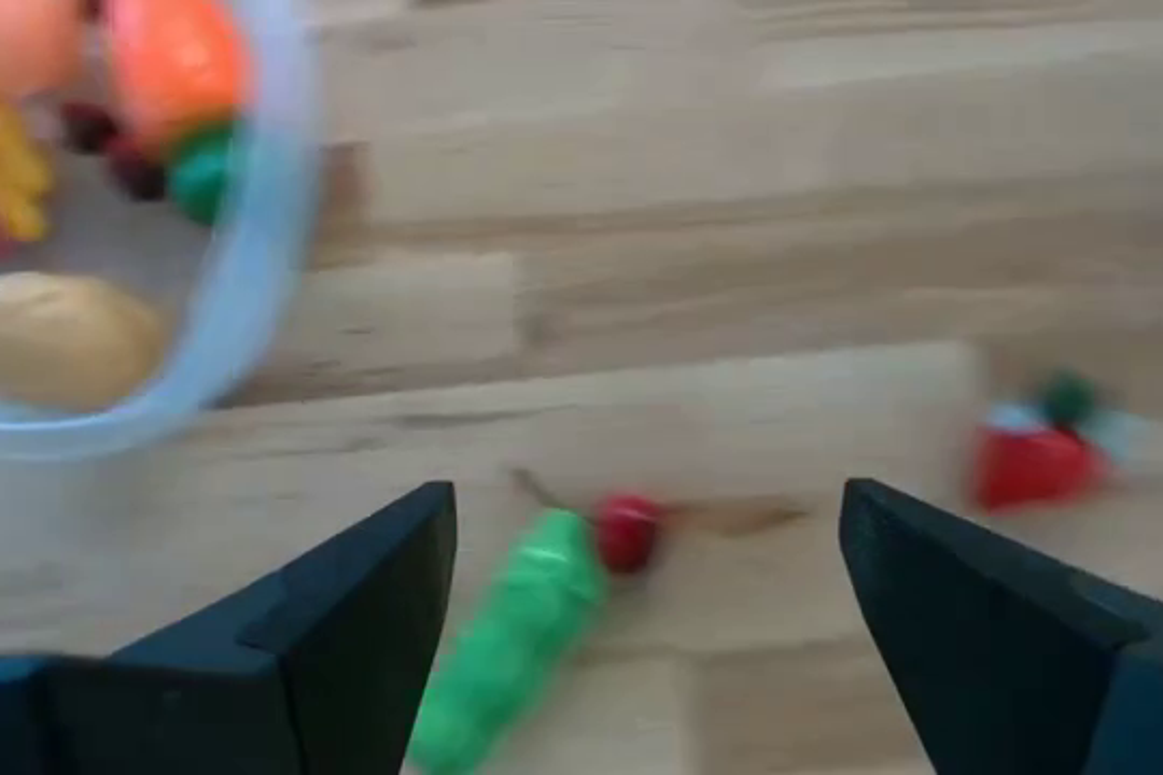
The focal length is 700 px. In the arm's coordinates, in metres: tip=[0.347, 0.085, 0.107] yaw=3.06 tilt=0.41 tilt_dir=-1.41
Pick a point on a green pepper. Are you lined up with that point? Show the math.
Green pepper: pixel (515, 638)
Where the gripper would land: (651, 460)
Error right in the picture ≈ -0.038 m
Error up in the picture ≈ -0.048 m
Picture right, in the arm's axes = (cos(yaw), sin(yaw)) = (cos(3.06), sin(3.06)) = (-0.997, 0.082)
Picture up, in the arm's axes = (-sin(yaw), cos(yaw)) = (-0.082, -0.997)
Move = error right * picture right + error up * picture up = -0.038 * (-0.997, 0.082) + (-0.048) * (-0.082, -0.997) = (0.042, 0.045) m
Target = tip + move = (0.347, 0.085) + (0.042, 0.045) = (0.389, 0.130) m
Distance to move = sqrt(0.042^2 + 0.045^2) = 0.062 m
Lined up (within 0.02 m)? 0.062 >= 0.02, so no
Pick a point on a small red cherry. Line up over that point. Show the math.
Small red cherry: pixel (625, 530)
Where the gripper would land: (651, 460)
Error right in the picture ≈ -0.007 m
Error up in the picture ≈ -0.020 m
Picture right, in the arm's axes = (cos(yaw), sin(yaw)) = (cos(3.06), sin(3.06)) = (-0.997, 0.082)
Picture up, in the arm's axes = (-sin(yaw), cos(yaw)) = (-0.082, -0.997)
Move = error right * picture right + error up * picture up = -0.007 * (-0.997, 0.082) + (-0.020) * (-0.082, -0.997) = (0.009, 0.019) m
Target = tip + move = (0.347, 0.085) + (0.009, 0.019) = (0.356, 0.104) m
Distance to move = sqrt(0.009^2 + 0.019^2) = 0.021 m
Lined up before moving (within 0.02 m)? 0.021 >= 0.02, so no
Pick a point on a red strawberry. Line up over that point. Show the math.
Red strawberry: pixel (1028, 457)
Where the gripper would land: (651, 460)
Error right in the picture ≈ 0.105 m
Error up in the picture ≈ 0.004 m
Picture right, in the arm's axes = (cos(yaw), sin(yaw)) = (cos(3.06), sin(3.06)) = (-0.997, 0.082)
Picture up, in the arm's axes = (-sin(yaw), cos(yaw)) = (-0.082, -0.997)
Move = error right * picture right + error up * picture up = 0.105 * (-0.997, 0.082) + 0.004 * (-0.082, -0.997) = (-0.105, 0.005) m
Target = tip + move = (0.347, 0.085) + (-0.105, 0.005) = (0.242, 0.090) m
Distance to move = sqrt((-0.105)^2 + 0.005^2) = 0.105 m
Lined up before moving (within 0.02 m)? 0.105 >= 0.02, so no
